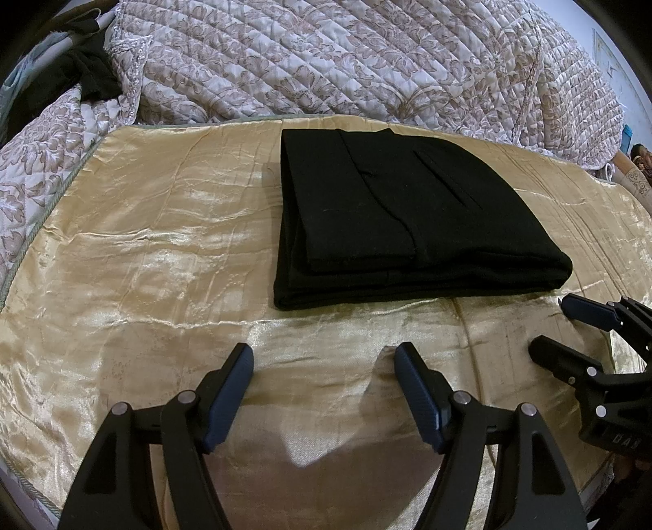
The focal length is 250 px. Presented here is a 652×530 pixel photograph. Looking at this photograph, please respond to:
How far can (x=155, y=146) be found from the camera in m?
0.25

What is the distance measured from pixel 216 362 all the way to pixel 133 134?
0.37 metres

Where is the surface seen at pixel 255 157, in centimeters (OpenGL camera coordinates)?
(-7.3, 13.3, -24.3)

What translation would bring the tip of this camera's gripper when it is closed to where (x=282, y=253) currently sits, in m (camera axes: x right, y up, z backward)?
(-0.024, 0.051, -0.022)

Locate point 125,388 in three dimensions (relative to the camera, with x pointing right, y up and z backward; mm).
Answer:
(-105, -58, -93)

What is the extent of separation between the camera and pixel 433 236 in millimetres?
115

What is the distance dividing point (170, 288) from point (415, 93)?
1.421 feet

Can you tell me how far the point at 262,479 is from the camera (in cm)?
7.6

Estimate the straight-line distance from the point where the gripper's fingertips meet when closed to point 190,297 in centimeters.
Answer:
8.4

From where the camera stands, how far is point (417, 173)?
16.6 centimetres

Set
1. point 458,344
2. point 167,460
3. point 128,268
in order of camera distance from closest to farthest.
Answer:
point 167,460
point 458,344
point 128,268

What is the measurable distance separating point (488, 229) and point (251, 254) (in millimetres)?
151

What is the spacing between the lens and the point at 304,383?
0.11 meters

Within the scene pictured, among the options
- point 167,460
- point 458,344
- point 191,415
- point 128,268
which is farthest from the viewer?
point 128,268

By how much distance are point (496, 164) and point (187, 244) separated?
1.256 ft

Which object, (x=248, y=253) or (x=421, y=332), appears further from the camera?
(x=248, y=253)

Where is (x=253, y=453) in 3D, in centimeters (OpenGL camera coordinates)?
(-2.9, -7.3, -8.4)

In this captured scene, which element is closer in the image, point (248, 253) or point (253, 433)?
point (253, 433)

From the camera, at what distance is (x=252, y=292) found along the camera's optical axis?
0.461 feet

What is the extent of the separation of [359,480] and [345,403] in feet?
0.12

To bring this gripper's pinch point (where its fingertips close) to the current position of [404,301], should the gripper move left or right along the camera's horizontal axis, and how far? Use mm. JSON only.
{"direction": "right", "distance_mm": 45}

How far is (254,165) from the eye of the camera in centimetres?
23.5

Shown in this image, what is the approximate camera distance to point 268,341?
0.395ft

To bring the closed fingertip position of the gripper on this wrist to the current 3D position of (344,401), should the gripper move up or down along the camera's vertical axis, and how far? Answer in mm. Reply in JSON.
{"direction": "down", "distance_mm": 19}

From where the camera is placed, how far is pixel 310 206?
133 mm

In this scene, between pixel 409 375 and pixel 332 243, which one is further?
pixel 332 243
